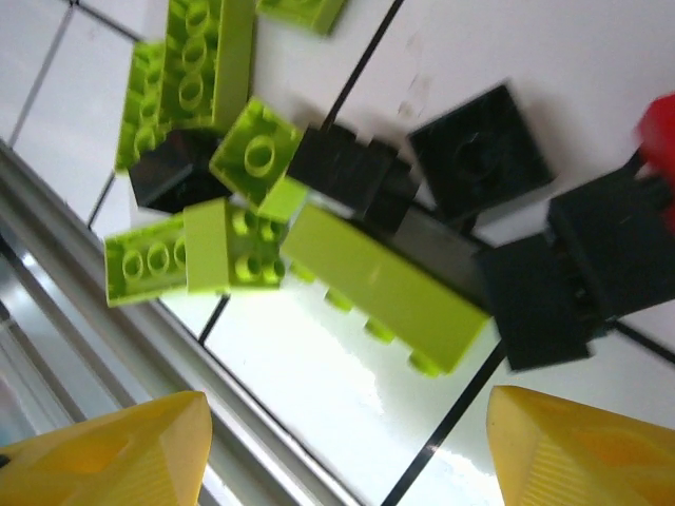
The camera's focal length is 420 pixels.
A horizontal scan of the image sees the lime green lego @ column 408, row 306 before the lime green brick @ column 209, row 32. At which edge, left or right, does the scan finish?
Left
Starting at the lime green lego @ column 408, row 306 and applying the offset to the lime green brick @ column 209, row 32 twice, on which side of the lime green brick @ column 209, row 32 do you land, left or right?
Left
